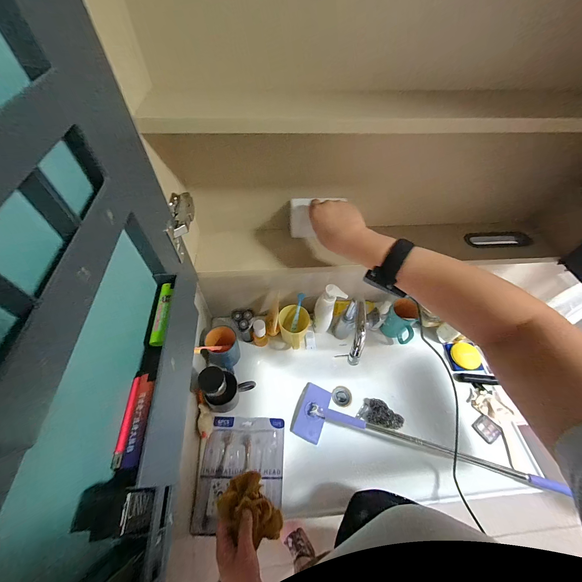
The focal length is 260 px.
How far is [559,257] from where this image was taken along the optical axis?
516 mm

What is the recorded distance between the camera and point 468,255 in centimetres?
66.7

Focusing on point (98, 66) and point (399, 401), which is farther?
point (399, 401)

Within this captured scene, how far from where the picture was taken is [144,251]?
29.4 cm

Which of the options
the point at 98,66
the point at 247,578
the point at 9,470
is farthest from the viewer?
the point at 247,578

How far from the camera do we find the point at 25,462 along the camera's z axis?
0.138 m

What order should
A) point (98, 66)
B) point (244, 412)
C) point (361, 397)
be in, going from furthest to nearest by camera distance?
point (361, 397)
point (244, 412)
point (98, 66)

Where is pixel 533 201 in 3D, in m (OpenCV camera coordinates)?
(0.498, -0.185, 0.533)

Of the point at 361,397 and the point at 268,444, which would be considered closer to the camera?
the point at 268,444

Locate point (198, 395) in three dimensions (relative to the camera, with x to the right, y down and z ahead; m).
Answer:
(-0.221, 0.250, 0.619)

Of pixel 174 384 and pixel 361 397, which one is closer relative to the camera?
pixel 174 384

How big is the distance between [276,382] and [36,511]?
66.8 centimetres

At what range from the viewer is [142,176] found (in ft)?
0.917

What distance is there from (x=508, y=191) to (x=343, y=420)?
27.18 inches

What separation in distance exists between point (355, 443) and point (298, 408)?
185 millimetres

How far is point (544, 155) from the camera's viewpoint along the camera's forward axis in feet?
1.628

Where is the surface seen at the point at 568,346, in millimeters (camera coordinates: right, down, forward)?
(255, 51, 238)

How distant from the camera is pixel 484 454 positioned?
0.629 metres

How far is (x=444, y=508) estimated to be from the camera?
0.539 metres

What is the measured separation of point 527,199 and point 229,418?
0.833m

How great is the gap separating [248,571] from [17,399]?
42.0 centimetres

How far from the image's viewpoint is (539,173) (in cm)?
51.4

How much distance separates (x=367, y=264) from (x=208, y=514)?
1.959ft
